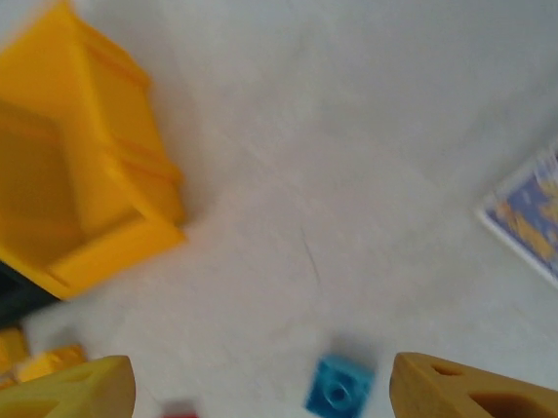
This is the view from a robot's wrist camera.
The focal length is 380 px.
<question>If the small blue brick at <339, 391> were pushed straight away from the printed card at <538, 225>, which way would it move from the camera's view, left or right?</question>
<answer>left</answer>
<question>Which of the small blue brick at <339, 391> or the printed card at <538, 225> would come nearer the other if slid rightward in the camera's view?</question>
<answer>the small blue brick</answer>
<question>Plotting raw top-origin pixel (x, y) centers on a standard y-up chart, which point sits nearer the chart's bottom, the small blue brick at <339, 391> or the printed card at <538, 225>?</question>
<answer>the printed card</answer>
